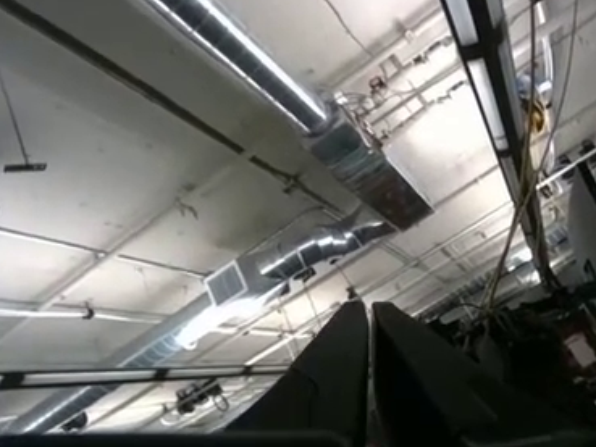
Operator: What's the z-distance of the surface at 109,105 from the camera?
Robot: around 249 cm
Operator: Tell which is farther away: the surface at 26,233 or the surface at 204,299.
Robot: the surface at 204,299
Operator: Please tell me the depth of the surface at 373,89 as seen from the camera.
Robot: around 300 cm
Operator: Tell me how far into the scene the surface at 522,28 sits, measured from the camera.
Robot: around 304 cm
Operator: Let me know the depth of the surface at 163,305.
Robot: around 432 cm
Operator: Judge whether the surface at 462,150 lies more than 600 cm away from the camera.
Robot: no
